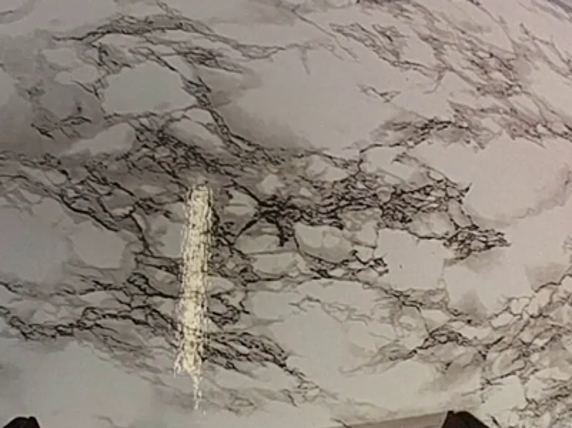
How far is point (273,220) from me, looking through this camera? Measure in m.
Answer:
0.291 metres
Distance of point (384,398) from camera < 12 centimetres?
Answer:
no
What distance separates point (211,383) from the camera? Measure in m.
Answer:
0.251 metres
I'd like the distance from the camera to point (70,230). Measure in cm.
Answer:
24.7 centimetres
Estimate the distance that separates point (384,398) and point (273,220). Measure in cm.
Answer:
13.2 centimetres
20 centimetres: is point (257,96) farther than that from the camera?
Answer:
yes
